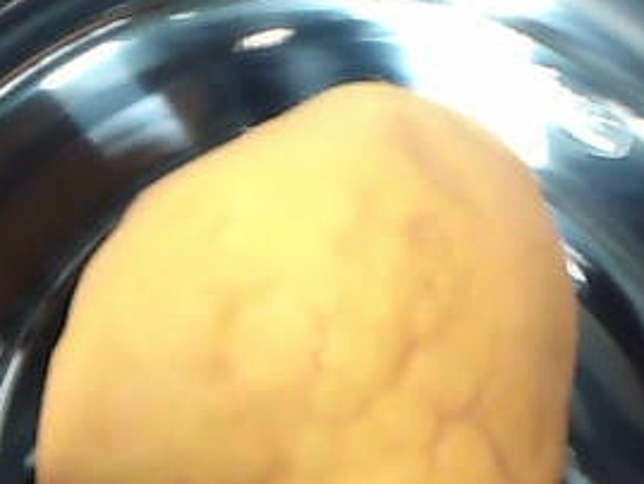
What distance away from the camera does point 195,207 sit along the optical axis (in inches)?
4.15

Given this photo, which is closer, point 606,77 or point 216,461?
point 216,461

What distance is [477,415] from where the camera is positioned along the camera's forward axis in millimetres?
97

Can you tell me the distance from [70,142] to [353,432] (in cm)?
17.1

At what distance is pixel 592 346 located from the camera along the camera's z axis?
0.245 metres

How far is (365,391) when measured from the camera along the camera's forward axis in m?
0.092

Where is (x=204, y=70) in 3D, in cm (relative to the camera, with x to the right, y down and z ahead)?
(-2.6, -3.8, 24.0)

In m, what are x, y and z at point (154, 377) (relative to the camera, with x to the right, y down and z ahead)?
(-0.015, 0.012, 0.095)

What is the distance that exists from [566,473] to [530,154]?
0.131 m

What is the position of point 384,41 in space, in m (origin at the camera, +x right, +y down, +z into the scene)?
(0.013, -0.043, 0.231)

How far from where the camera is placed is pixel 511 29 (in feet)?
0.741

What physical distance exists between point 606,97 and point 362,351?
147mm

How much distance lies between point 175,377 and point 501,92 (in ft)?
0.499

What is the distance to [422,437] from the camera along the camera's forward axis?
0.093m

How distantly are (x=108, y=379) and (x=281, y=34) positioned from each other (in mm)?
150

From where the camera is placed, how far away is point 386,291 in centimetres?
9.6

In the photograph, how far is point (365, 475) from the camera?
0.298ft

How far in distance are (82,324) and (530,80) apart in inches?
5.77

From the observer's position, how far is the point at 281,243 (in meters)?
0.098
